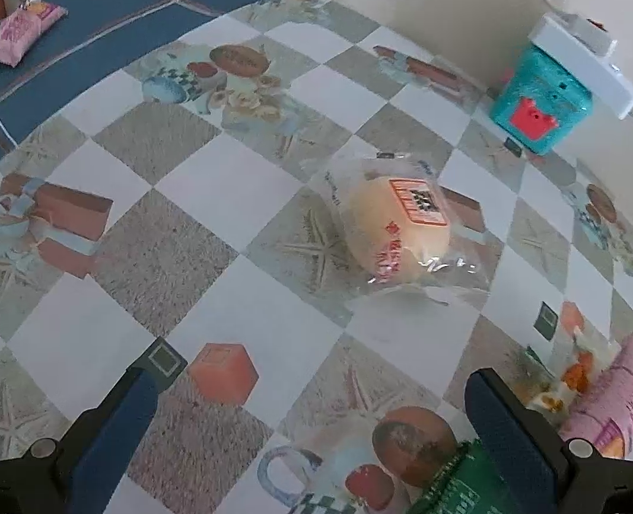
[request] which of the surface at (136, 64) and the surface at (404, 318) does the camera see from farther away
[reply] the surface at (136, 64)
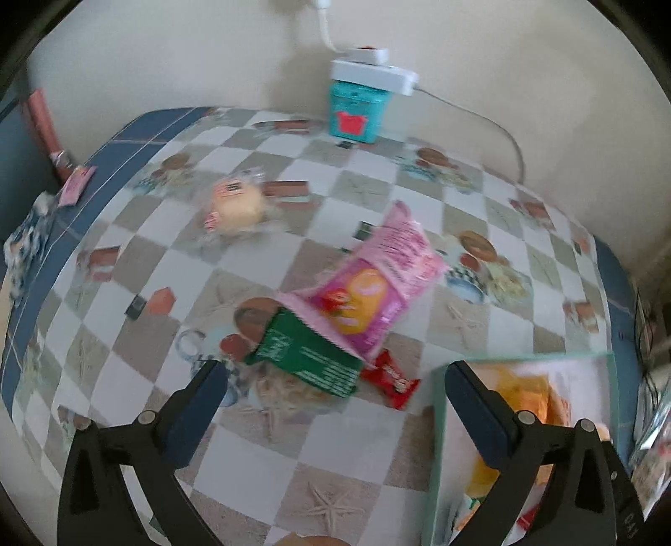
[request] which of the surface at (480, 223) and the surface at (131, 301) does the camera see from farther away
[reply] the surface at (480, 223)
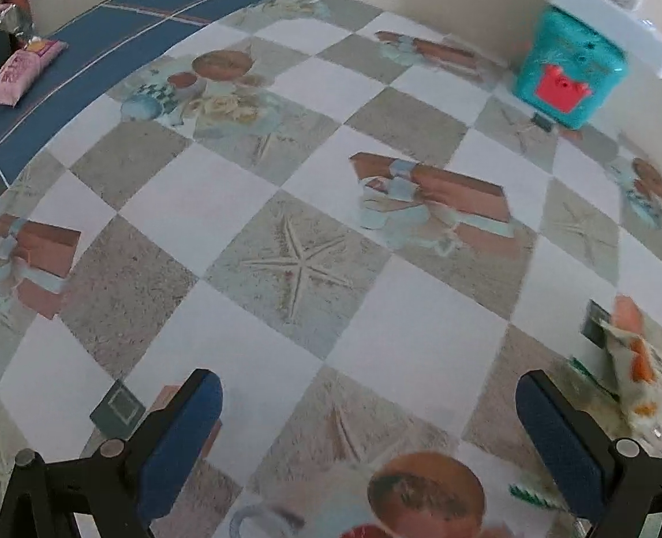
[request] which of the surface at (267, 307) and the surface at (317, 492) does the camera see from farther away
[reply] the surface at (267, 307)
